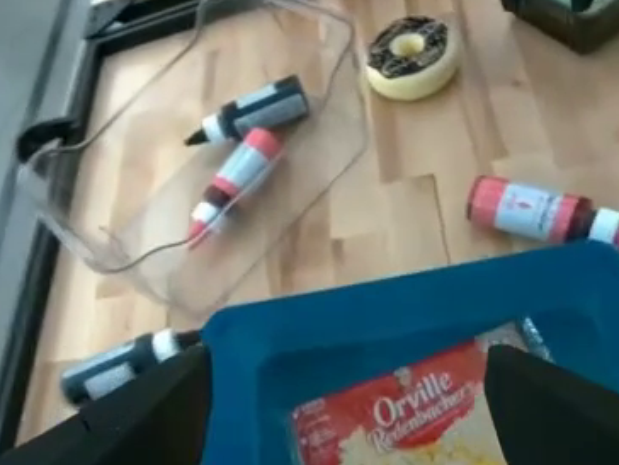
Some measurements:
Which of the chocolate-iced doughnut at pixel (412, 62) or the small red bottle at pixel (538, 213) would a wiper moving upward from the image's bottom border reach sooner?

the small red bottle

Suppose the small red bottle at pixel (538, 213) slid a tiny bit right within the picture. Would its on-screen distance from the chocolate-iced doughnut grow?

yes

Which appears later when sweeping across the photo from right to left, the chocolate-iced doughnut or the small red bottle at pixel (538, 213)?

the chocolate-iced doughnut

